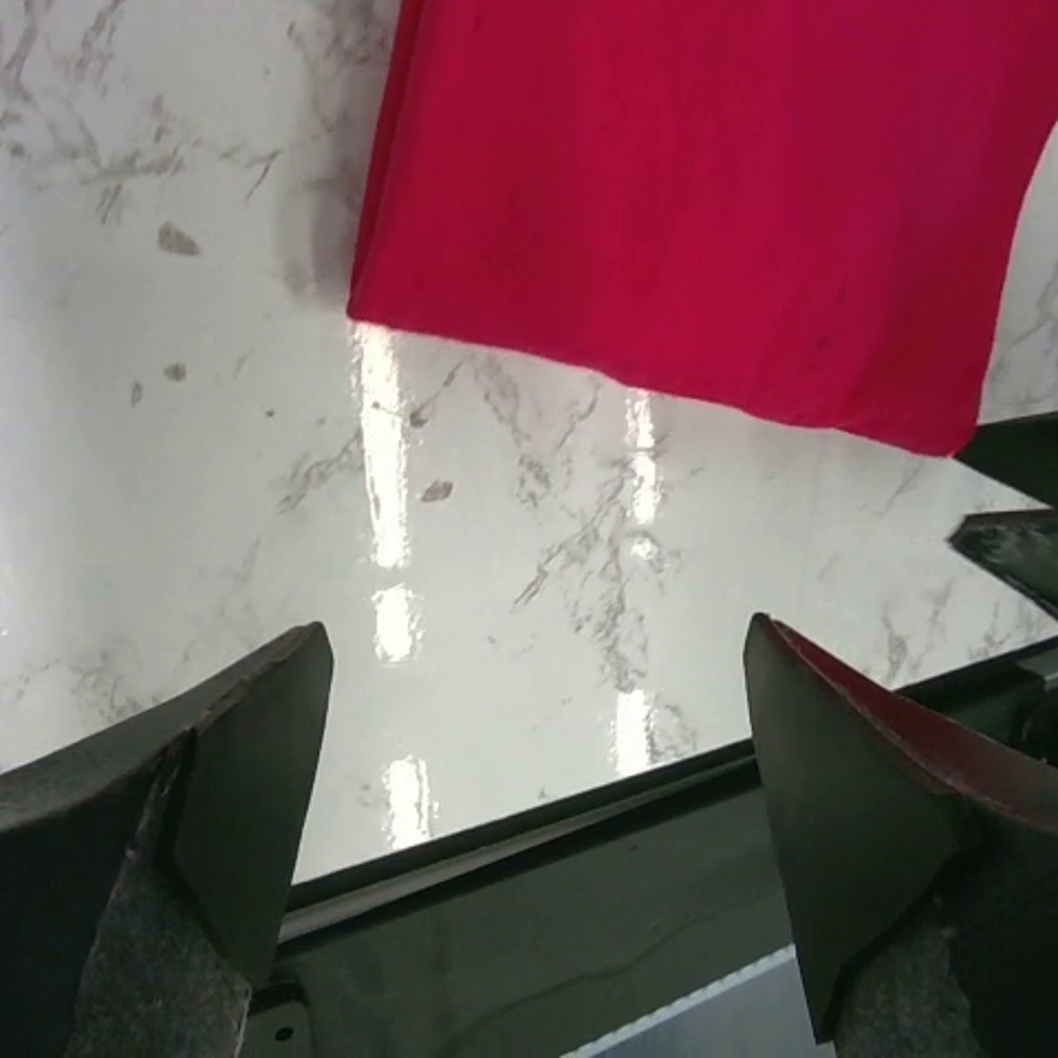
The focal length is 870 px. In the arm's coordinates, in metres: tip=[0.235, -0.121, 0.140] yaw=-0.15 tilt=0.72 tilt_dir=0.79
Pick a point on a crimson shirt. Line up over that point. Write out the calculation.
Crimson shirt: at (730, 199)
Spot straight below the gripper: (337, 471)
Offset right in the image ~ 0.121 m
Offset up in the image ~ 0.078 m
Image right, in the arm's axes = (cos(yaw), sin(yaw)) = (cos(-0.15), sin(-0.15)) = (0.989, -0.149)
Image up, in the arm's axes = (-sin(yaw), cos(yaw)) = (0.149, 0.989)
Move = offset right * image right + offset up * image up = 0.121 * (0.989, -0.149) + 0.078 * (0.149, 0.989) = (0.131, 0.059) m
Target = tip + move = (0.235, -0.121) + (0.131, 0.059) = (0.366, -0.062) m
Distance to move = sqrt(0.131**2 + 0.059**2) = 0.144 m
Lined up already (within 0.02 m)? 0.144 >= 0.02, so no
